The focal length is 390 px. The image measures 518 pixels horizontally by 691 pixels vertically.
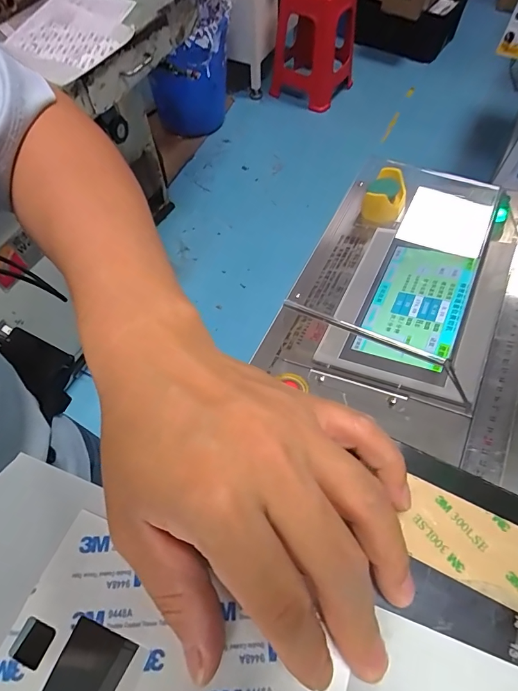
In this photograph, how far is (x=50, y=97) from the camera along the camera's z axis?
9.81 inches

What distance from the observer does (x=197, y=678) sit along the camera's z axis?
0.138 metres

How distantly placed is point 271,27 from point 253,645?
2.561 m

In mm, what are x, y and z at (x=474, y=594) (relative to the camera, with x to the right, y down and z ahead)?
(87, 100, 158)

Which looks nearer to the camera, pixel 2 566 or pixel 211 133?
pixel 2 566

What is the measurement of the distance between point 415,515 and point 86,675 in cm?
14.5

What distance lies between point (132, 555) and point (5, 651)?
0.066 m

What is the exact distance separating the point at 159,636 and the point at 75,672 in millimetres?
32

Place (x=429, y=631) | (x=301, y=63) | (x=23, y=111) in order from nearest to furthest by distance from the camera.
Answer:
(x=429, y=631)
(x=23, y=111)
(x=301, y=63)

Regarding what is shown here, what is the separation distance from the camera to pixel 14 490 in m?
0.182

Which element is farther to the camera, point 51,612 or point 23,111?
point 23,111

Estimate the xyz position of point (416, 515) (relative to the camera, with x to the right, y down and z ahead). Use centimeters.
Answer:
(6.9, 7.5, 17.3)

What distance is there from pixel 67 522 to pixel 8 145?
21.4 centimetres

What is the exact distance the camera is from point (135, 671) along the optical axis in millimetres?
148

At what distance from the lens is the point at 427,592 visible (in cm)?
15.9

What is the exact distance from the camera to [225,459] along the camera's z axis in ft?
0.428

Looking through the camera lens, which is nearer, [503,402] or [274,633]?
[274,633]

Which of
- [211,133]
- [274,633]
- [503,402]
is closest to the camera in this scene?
[274,633]

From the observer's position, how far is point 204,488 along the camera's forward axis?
12.6 cm

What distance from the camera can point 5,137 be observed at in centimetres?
22.9

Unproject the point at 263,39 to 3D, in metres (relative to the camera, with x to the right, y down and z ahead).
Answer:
(0.025, -1.604, 2.055)

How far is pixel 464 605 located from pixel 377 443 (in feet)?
0.236

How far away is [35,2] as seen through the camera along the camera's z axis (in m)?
0.958
